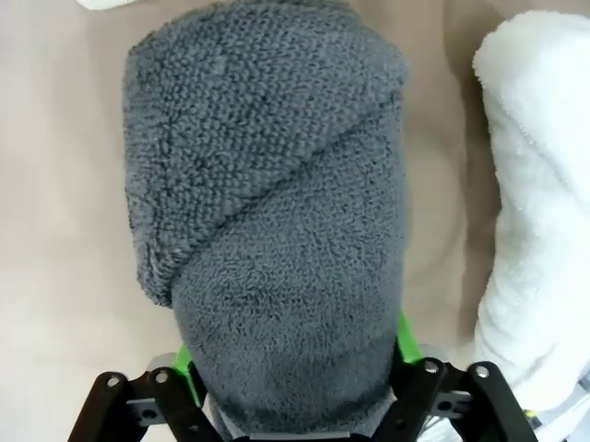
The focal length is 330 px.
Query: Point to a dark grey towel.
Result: (277, 231)
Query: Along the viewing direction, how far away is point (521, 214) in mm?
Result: 120
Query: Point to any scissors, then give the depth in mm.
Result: not found
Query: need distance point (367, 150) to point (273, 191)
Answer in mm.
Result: 25
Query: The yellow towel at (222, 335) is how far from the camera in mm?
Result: no yellow towel visible
